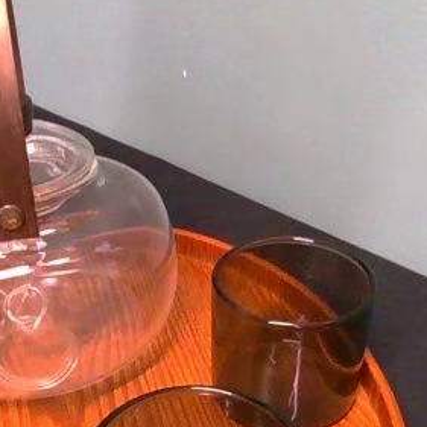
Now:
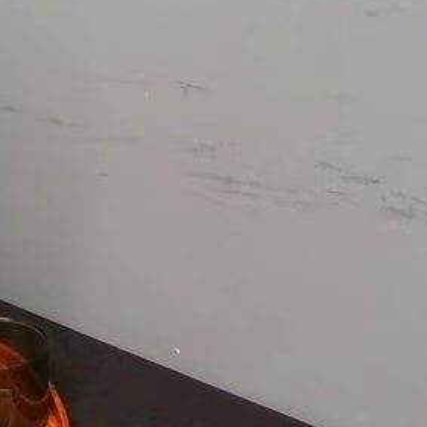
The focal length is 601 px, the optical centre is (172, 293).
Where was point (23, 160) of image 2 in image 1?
[310, 4]
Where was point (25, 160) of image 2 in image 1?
[312, 4]
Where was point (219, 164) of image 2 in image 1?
out of view
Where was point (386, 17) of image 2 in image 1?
out of view
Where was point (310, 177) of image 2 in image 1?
out of view
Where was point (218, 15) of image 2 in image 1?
out of view
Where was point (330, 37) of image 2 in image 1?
out of view
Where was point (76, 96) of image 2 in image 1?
out of view
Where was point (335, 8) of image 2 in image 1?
out of view
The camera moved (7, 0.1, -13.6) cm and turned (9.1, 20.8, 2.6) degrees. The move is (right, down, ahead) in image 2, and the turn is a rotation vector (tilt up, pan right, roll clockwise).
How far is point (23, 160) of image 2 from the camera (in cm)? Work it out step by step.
Match in image 1: (310, 4)
Lens distortion: small
Without the rotation = (310, 4) rotated by (-9.1, -20.8, -2.6) degrees = (77, 117)
Shift in x = 77 − 23 = 54 px
Pixels from centre = 77 − 172 = -95 px
Depth = (focal length × move right − pixels from centre × move ahead) / shift = (601 × 7 − (-95) × (-13.6)) / 54 = (4207 − 1292) / 54 = 2915 / 54 = 54.0 cm
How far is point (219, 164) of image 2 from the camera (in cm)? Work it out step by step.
Match in image 1: out of view, so can't triangulate
Depth by eye ≈ 43.5 cm
